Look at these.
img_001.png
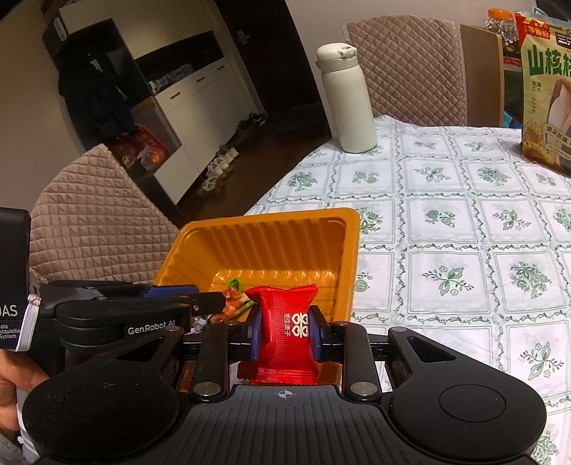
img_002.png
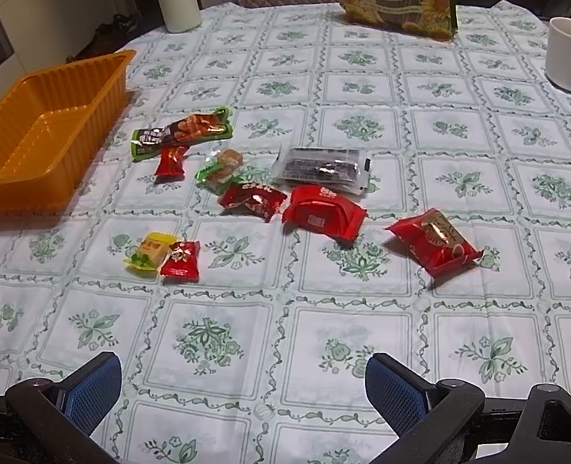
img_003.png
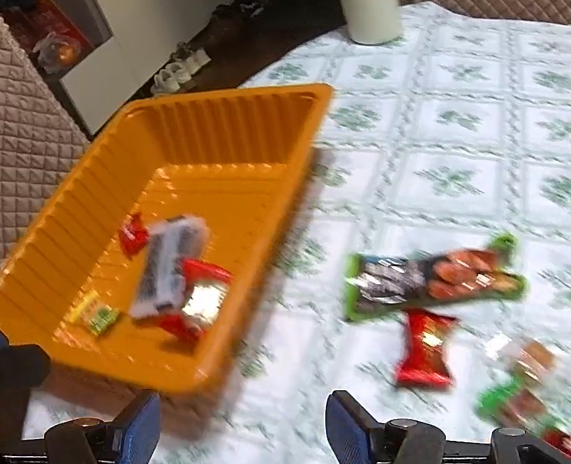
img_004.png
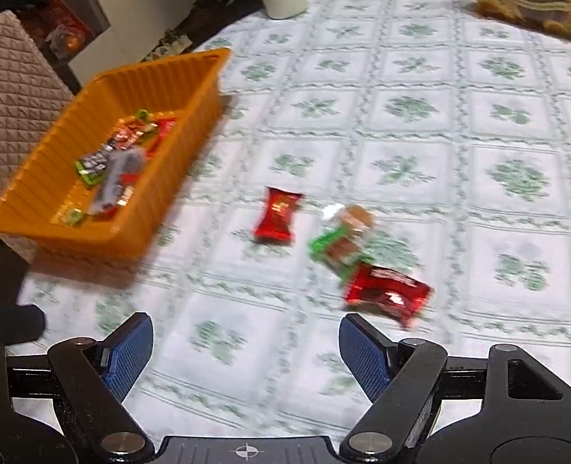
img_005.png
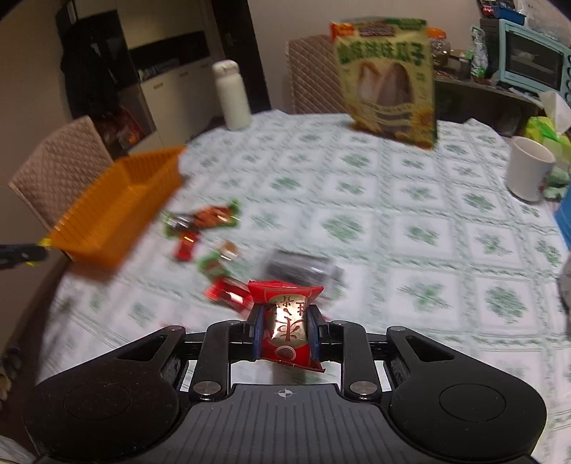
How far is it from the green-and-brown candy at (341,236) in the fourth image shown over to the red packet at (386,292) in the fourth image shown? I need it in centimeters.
5.6 centimetres.
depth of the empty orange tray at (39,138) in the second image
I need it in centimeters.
55.0 centimetres.
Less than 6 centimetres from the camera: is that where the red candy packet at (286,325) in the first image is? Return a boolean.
False
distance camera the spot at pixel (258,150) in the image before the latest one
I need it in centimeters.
41.0 centimetres.
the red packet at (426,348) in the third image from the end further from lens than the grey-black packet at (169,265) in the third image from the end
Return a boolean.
False
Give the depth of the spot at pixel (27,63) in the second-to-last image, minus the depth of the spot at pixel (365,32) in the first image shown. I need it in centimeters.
12.6 centimetres.
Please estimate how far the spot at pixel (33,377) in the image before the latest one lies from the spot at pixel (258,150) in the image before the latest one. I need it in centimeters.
35.3 centimetres.
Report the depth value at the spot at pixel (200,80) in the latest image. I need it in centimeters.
240.2 centimetres.
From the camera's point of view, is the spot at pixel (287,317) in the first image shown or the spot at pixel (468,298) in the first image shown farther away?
The spot at pixel (468,298) in the first image shown.
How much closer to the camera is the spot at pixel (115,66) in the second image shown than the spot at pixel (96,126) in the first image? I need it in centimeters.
82.9 centimetres.
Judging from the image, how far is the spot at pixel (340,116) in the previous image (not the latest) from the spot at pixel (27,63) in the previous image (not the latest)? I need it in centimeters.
84.5 centimetres.
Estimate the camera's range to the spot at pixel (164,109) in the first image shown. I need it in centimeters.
170.5 centimetres.
